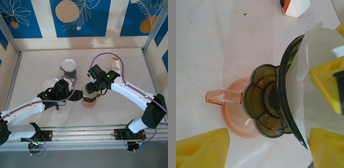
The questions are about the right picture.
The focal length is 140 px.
The dripper at pixel (267,101) sits 17 cm from the camera.
Pixel (178,155) sits 6 cm from the camera.
Pixel (342,27) sits 14 cm from the camera.
Pixel (180,155) sits 6 cm from the camera.
Pixel (255,147) sits 24 cm from the camera.
Pixel (259,131) sits 16 cm from the camera.
The camera sees pixel (320,94) at a depth of 11 cm.
